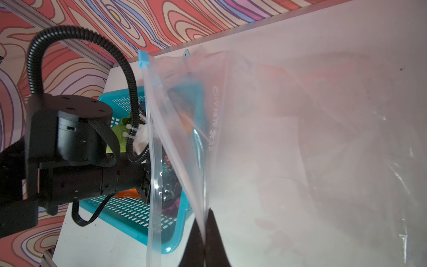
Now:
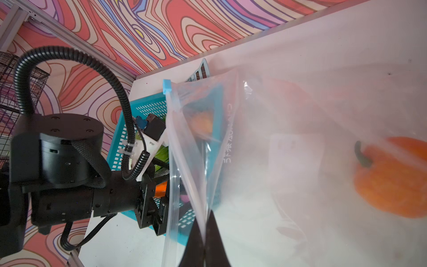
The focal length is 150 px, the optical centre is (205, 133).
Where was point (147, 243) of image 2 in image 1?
[128, 242]
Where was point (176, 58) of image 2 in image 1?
[158, 46]
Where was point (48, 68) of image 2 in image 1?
[3, 50]
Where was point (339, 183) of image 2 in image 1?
[316, 179]
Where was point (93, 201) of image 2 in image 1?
moved
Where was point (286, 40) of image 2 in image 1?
[271, 35]
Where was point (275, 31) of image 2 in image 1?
[260, 25]
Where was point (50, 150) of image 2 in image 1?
moved
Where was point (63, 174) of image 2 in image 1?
moved
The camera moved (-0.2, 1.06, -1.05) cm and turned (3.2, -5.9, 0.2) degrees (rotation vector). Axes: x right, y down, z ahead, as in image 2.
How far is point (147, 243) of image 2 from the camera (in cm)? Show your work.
In image 1: (128, 242)
Lens distortion: small, but non-square pixels can throw off triangulation
Depth ≈ 38.8 cm
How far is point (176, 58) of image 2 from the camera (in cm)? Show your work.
In image 1: (158, 46)
Lens distortion: small, but non-square pixels can throw off triangulation
Depth ≈ 58.2 cm
